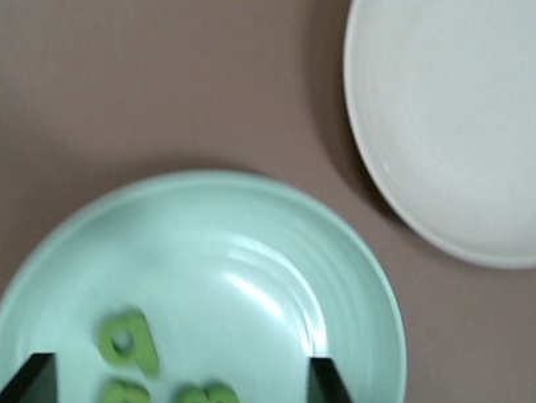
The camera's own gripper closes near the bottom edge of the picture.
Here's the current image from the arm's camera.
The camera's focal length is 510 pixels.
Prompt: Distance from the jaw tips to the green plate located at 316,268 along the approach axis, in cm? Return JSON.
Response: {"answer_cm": 9.4}

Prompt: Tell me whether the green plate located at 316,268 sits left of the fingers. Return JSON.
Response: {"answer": false}

